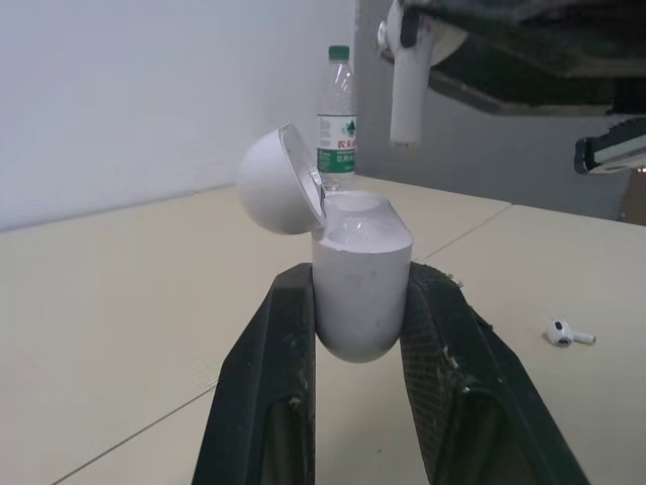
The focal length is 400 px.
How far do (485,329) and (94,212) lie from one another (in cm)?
59.7

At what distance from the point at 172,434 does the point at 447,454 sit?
177 millimetres

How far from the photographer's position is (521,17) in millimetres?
62

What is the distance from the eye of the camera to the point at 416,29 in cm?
7.1

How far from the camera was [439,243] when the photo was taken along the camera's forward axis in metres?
0.452

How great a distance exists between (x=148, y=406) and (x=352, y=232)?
194 millimetres

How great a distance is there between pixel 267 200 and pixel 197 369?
202 mm

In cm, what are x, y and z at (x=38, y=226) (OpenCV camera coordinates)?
(-35.2, -2.3, 49.2)

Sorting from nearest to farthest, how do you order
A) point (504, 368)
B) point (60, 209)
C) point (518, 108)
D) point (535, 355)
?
point (504, 368) → point (518, 108) → point (535, 355) → point (60, 209)

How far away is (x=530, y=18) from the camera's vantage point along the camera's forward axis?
2.43 inches

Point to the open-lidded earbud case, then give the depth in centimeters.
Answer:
(362, 253), 7.3 centimeters

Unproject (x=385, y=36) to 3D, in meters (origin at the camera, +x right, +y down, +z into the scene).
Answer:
(0.013, -0.041, 0.079)

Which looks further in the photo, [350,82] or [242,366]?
[350,82]

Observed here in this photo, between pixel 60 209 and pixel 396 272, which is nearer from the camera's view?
pixel 396 272

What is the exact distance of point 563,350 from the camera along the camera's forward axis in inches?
10.40

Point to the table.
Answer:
(121,303)

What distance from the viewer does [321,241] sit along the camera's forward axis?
79 millimetres

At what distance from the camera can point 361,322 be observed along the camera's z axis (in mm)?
79

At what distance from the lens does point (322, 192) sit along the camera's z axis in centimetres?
8.7
